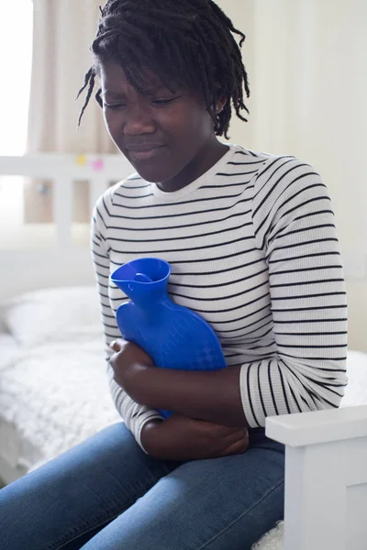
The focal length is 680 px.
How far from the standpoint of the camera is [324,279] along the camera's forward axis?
0.94m

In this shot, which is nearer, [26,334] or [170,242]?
[170,242]

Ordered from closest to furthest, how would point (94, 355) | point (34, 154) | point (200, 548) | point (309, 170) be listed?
point (200, 548) → point (309, 170) → point (94, 355) → point (34, 154)

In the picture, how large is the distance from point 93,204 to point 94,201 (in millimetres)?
37

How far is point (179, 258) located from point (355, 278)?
160 cm

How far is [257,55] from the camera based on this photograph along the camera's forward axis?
3133 mm

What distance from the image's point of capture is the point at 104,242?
1256mm

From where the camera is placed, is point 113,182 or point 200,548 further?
point 113,182

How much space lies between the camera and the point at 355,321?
8.46ft

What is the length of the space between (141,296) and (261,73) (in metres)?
2.34

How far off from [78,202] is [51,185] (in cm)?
14

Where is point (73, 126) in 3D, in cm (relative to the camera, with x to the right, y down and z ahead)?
(-50, -68, 310)

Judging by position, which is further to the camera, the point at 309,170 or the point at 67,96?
the point at 67,96

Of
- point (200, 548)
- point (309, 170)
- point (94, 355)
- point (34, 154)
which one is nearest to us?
point (200, 548)

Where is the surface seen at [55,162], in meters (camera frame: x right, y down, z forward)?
(-0.57, -0.50, 3.04)

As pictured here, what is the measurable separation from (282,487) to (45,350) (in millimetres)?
1639

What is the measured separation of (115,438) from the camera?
1143mm

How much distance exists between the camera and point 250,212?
1025mm

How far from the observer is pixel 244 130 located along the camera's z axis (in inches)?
126

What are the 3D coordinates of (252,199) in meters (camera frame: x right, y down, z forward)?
(0.10, -0.11, 1.03)

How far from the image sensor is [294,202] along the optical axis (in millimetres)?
980

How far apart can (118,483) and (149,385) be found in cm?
17

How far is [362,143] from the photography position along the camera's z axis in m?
2.48
